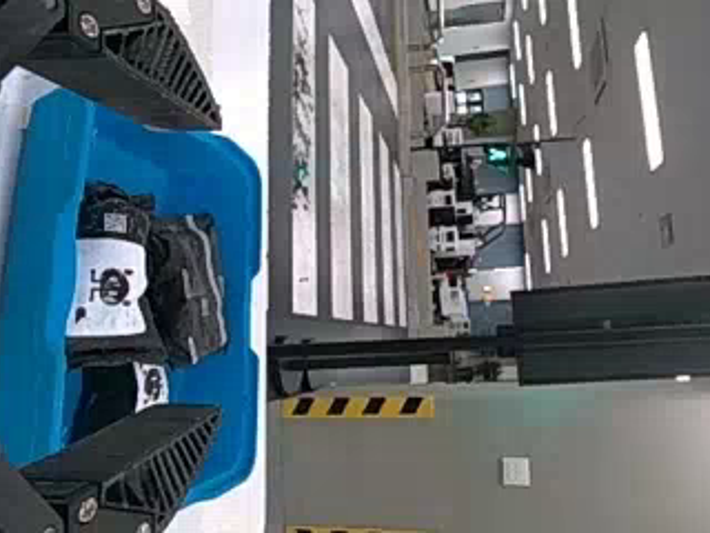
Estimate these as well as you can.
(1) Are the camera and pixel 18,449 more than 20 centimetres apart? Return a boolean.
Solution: True
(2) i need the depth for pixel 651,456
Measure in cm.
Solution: 204.6 centimetres.
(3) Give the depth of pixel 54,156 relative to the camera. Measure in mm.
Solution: 321 millimetres.
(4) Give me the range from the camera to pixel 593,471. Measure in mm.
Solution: 2106 millimetres.
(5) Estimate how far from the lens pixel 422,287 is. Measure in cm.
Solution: 714.4 centimetres.
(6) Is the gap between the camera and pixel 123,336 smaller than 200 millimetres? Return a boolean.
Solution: False
